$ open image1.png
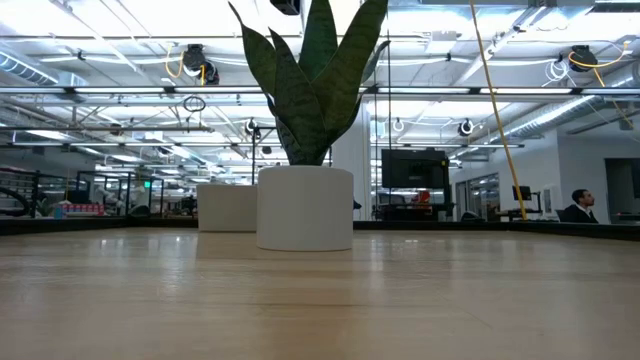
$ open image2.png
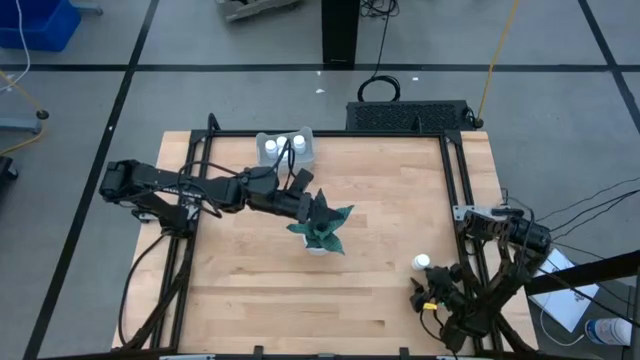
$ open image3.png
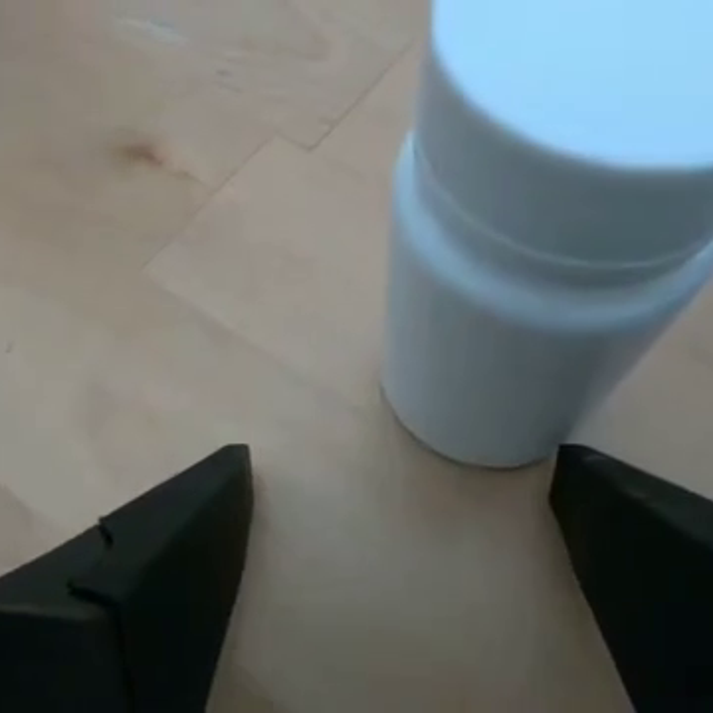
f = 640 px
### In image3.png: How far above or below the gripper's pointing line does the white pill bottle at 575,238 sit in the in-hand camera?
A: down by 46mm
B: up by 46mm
B: up by 46mm

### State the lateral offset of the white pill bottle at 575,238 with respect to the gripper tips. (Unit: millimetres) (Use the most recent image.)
right by 10mm

